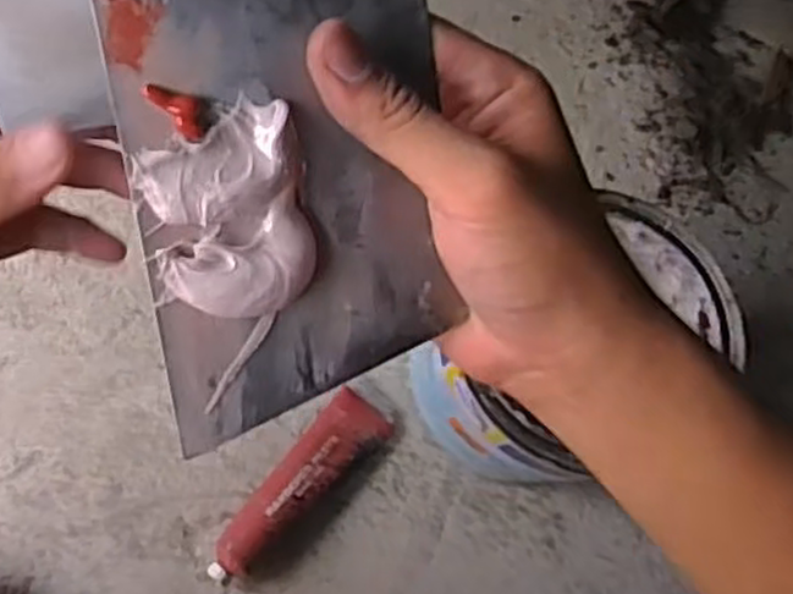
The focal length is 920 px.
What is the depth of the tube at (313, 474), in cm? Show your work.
Endpoints: (375, 405), (207, 575)
Physical size ≈ 17.6 cm
Size in the image = √((375 − 207)² + (575 − 405)²) = 239 px
Distance = focal length × physical size ÷ size in the image = 920 × 17.6 ÷ 239 = 67.7 cm
